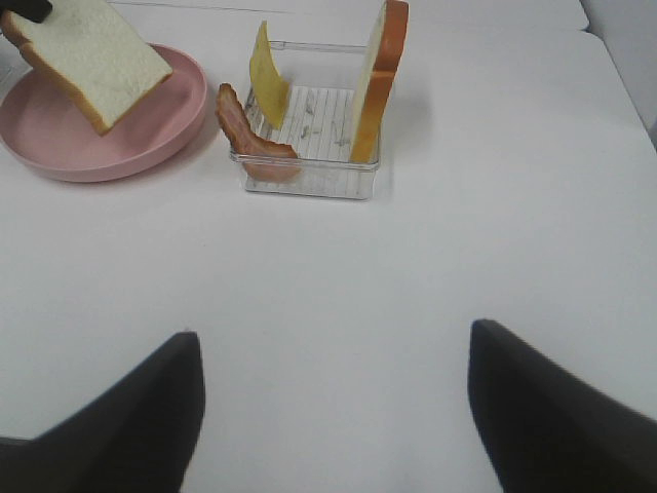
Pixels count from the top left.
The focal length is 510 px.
What distance is the bread slice @ (83, 48) from the robot's fingertips?
Answer:
approx. 0.432 meters
